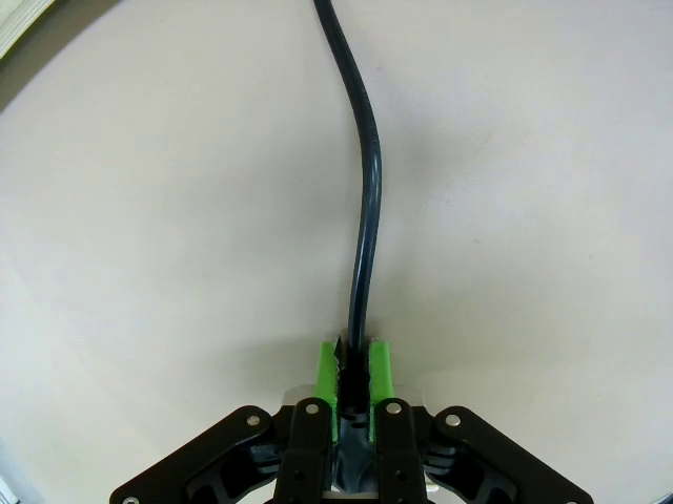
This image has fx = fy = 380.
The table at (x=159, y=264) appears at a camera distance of 16 centimetres.
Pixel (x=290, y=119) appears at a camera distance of 14 centimetres.
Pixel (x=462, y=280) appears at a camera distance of 15 centimetres.
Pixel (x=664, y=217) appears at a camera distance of 12 centimetres.
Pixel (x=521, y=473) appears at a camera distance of 7 centimetres.
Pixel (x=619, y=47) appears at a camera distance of 11 centimetres.
